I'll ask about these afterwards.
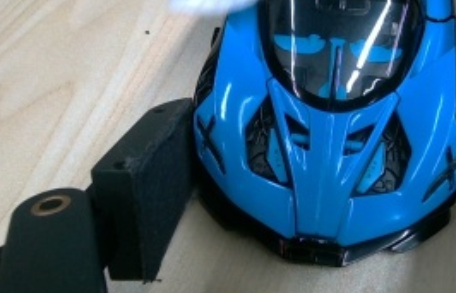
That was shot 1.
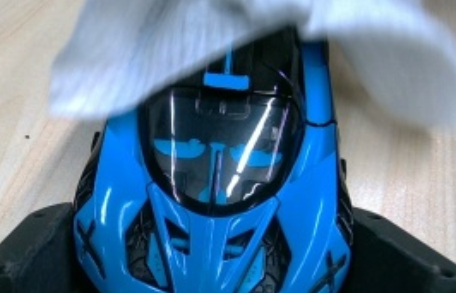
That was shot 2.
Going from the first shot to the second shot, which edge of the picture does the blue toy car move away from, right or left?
Right.

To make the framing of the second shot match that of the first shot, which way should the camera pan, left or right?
Left.

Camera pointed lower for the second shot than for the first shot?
No.

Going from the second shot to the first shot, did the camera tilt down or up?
Down.

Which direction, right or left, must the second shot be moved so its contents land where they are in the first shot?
Right.

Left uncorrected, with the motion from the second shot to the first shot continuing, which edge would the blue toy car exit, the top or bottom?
Top.

